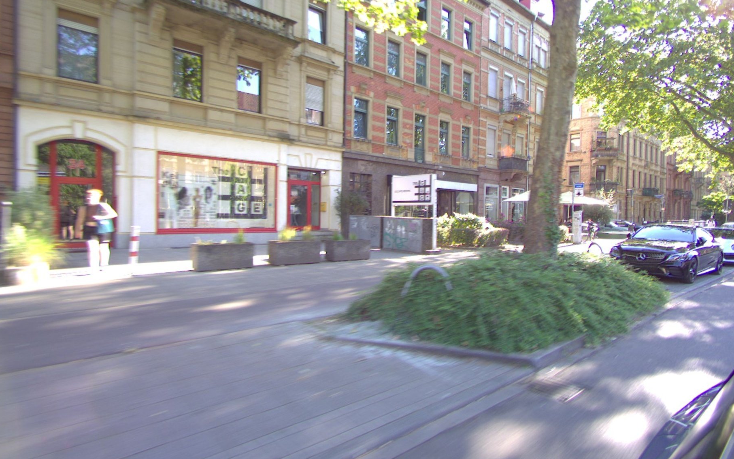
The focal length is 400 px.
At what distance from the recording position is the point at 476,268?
5698mm

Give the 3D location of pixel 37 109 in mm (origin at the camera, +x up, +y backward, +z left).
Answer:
(3455, -11812, 9899)

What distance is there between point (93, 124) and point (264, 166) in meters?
6.29

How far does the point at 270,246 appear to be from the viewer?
10572mm

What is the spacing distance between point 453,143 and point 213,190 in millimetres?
15294

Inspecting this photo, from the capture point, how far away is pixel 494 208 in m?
28.9

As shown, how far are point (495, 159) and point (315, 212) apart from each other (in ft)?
47.0

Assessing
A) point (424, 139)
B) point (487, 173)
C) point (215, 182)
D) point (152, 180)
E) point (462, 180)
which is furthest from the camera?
point (487, 173)

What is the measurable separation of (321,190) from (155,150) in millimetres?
7710

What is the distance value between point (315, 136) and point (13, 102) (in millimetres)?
10588

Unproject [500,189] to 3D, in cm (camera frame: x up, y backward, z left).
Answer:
(273, -2858, -944)

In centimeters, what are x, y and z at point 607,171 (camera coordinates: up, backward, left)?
(605, -4407, -2613)

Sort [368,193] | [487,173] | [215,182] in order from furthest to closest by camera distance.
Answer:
[487,173], [368,193], [215,182]

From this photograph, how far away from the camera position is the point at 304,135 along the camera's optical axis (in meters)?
17.8

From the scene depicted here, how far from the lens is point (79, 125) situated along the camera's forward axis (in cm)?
1249

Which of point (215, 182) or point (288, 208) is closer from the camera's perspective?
point (215, 182)

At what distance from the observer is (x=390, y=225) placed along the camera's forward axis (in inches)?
619

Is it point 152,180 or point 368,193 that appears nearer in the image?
point 152,180

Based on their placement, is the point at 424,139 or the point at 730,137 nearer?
the point at 424,139

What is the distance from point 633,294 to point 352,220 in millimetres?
11957

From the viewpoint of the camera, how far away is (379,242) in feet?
53.3

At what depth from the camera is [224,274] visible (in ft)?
28.4

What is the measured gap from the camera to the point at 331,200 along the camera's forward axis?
19.1 m
